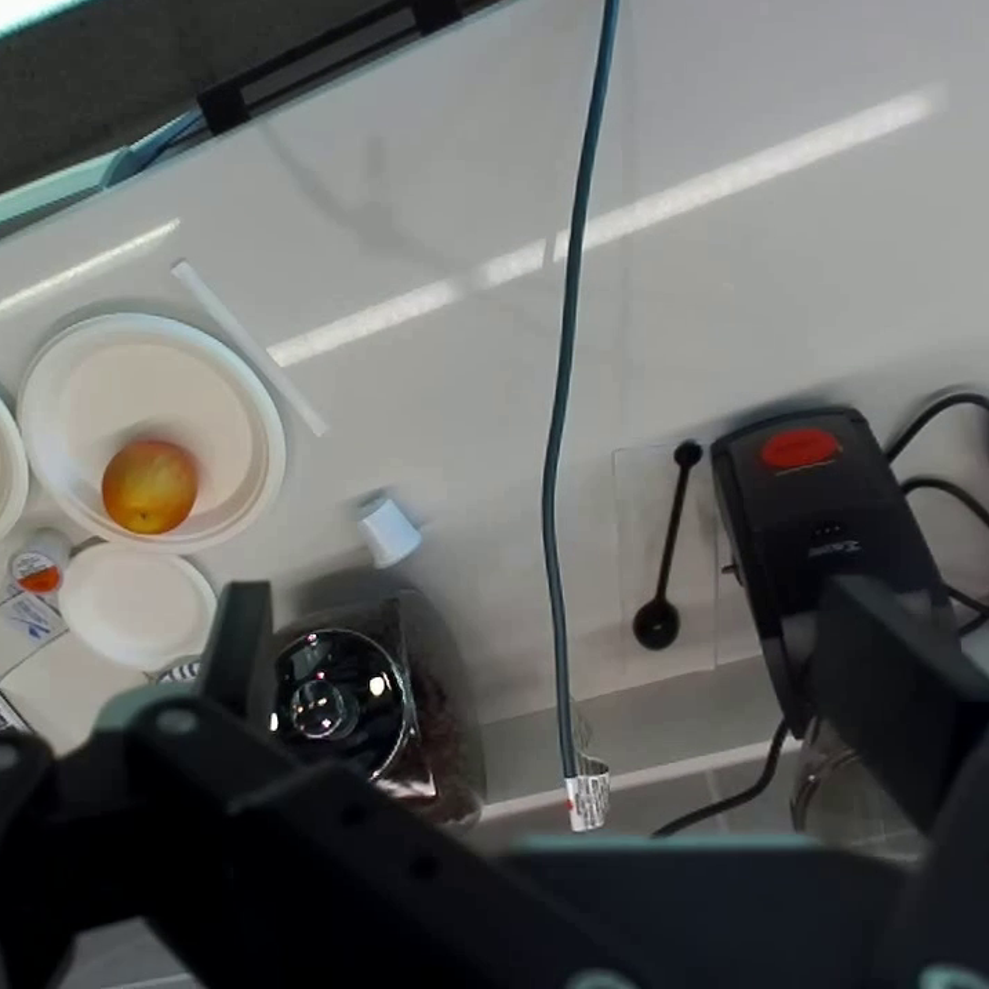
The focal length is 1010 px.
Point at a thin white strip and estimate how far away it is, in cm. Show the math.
Location: (240, 338)
Edge pixels: (175, 264), (326, 431)
Size in pixels = sqrt((326 - 175)^2 + (431 - 264)^2) = 225 px
Real size: about 17.8 cm
Distance from the camera = focal length * real size / size in pixels = 1010 * 17.8 / 225 = 79.9 cm
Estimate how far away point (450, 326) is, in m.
0.774
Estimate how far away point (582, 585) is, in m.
0.890
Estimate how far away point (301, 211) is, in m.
0.738
